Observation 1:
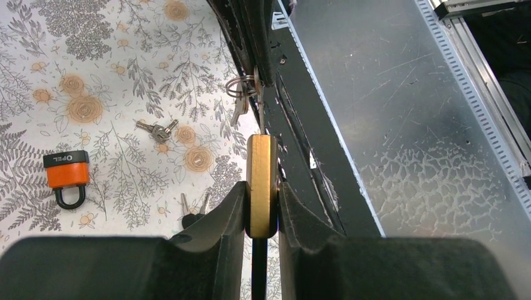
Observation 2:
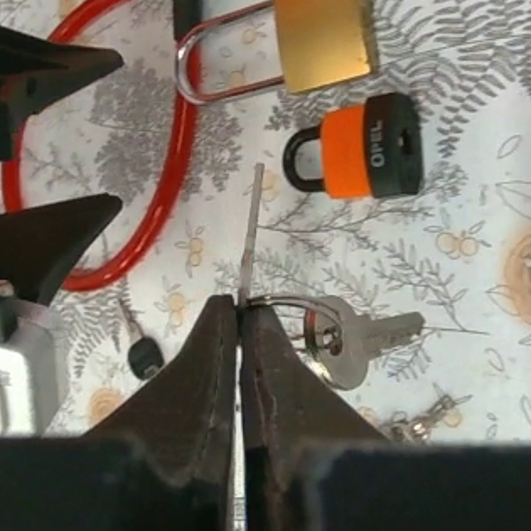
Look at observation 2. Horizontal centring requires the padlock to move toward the left.
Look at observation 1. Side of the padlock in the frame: left.
